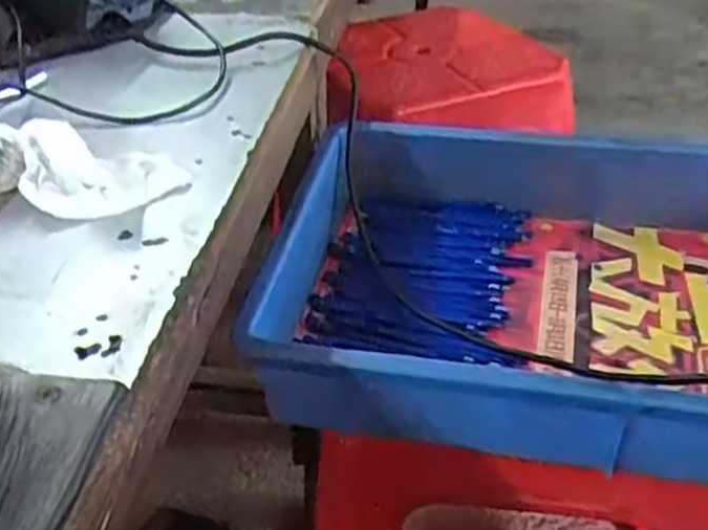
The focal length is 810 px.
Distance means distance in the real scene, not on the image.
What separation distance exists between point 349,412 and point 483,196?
0.935ft

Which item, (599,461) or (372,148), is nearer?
(599,461)

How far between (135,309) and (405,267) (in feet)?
1.046

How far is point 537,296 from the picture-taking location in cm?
61.2

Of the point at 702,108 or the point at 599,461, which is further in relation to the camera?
the point at 702,108

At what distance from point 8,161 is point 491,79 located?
0.753 metres

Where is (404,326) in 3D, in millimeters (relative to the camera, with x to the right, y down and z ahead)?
(35, 43, 571)

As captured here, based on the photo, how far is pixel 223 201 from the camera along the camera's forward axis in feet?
1.359

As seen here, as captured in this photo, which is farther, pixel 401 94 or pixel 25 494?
pixel 401 94

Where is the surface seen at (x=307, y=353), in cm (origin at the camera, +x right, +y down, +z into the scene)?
(-2.6, 5.0, 45.6)

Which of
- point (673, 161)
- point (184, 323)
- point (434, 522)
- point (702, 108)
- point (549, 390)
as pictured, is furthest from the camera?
point (702, 108)

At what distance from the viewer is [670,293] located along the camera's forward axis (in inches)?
23.83

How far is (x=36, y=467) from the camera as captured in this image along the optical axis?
256mm

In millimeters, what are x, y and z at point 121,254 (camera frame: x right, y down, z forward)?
(-110, -5, 378)

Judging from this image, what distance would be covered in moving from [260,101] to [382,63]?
586 millimetres

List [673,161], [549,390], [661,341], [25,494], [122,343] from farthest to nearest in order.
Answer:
[673,161], [661,341], [549,390], [122,343], [25,494]

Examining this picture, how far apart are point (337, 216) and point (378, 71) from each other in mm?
450

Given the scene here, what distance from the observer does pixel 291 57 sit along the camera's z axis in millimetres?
588

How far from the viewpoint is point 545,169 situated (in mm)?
663

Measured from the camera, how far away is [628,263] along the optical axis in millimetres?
642

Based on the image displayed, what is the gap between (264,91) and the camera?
528 mm

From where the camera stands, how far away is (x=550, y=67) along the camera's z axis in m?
1.034

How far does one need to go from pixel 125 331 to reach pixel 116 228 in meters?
0.085
